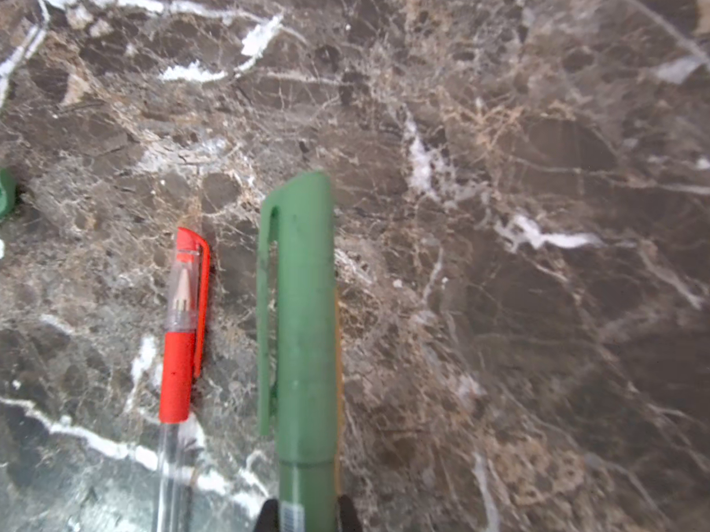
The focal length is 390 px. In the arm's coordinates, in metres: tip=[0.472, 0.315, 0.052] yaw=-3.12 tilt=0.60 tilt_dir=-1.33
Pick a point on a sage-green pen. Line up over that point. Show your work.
Sage-green pen: at (308, 441)
Going straight down, the gripper lands at: (322, 490)
Gap right in the picture ≈ -0.002 m
Gap up in the picture ≈ 0.016 m
Picture right, in the arm's axes = (cos(yaw), sin(yaw)) = (cos(-3.12), sin(-3.12)) = (-1.000, -0.022)
Picture up, in the arm's axes = (-sin(yaw), cos(yaw)) = (0.022, -1.000)
Move = gap right × picture right + gap up × picture up = -0.002 × (-1.000, -0.022) + 0.016 × (0.022, -1.000) = (0.002, -0.016) m
Target = tip + move = (0.472, 0.315) + (0.002, -0.016) = (0.474, 0.299) m
Length of the move = √(0.002² + (-0.016)²) = 0.016 m
Lined up before the move (within 0.02 m)? 0.016 < 0.02, so yes
